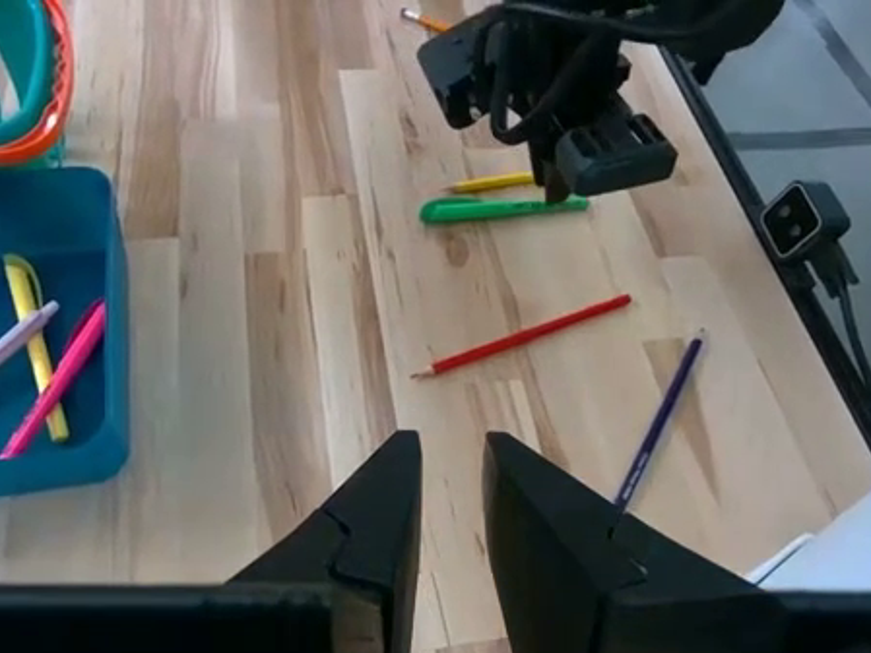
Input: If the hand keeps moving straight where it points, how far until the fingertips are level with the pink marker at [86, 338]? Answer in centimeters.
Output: 27.3 cm ahead.
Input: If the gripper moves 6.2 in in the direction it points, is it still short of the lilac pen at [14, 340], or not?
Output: Yes
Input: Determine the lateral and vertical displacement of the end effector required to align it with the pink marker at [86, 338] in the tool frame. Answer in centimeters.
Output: It's 20.9 cm to the left and 6.8 cm down in the gripper's frame.
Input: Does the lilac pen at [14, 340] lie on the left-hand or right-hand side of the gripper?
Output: Should be left.
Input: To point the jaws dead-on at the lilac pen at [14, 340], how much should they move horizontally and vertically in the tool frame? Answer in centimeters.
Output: In the gripper frame, pointing the fingers straight at the lilac pen at [14, 340] calls for a shift of 24.4 cm to the left and 6.4 cm down.
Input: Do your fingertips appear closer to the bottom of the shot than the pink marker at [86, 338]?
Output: Yes.
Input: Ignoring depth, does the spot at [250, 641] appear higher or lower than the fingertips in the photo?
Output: The spot at [250, 641] is lower in the photo.
